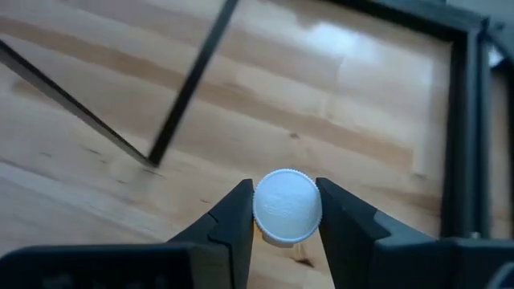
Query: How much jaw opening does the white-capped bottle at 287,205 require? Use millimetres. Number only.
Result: 26
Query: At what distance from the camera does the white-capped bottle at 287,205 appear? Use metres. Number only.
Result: 0.096
